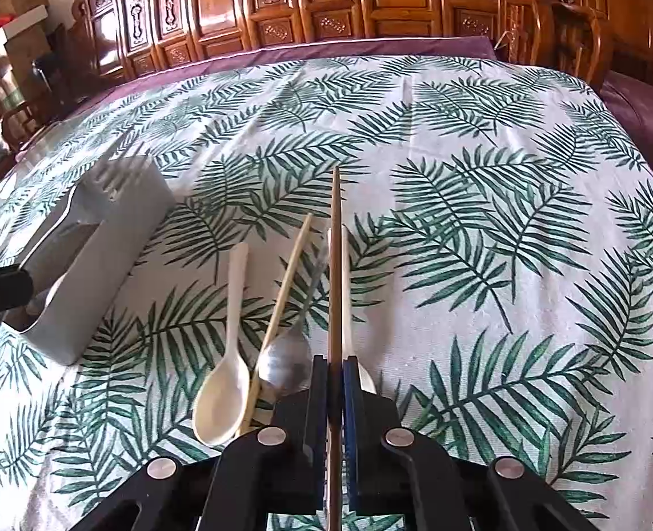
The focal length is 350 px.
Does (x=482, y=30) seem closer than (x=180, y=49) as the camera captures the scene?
Yes

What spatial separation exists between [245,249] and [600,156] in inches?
14.76

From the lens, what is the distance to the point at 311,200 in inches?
11.57

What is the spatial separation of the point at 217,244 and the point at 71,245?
0.194m

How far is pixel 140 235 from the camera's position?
288mm

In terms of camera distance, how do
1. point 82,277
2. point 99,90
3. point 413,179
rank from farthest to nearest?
point 99,90
point 413,179
point 82,277

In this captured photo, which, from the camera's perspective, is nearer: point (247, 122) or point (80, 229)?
point (80, 229)

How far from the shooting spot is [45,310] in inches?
7.51

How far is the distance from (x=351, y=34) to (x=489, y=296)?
116.0cm

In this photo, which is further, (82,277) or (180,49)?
(180,49)

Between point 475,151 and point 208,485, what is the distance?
33.7cm

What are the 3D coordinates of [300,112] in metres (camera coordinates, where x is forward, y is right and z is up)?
(0.412, -0.033, 0.192)

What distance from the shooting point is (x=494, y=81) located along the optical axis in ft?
1.376

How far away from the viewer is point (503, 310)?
199 millimetres

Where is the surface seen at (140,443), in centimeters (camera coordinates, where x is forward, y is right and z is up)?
(17.7, -11.7, -10.9)

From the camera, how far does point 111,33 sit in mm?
1218

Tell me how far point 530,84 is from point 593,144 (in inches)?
6.54

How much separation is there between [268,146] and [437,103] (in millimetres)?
209

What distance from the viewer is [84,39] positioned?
1.251 meters

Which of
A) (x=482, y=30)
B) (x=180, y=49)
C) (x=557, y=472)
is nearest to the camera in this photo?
(x=557, y=472)

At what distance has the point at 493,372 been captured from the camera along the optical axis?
175 millimetres

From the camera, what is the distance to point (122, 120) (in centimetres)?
57.4

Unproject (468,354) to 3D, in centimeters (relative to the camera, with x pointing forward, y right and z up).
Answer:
(18.5, 8.1, -5.0)
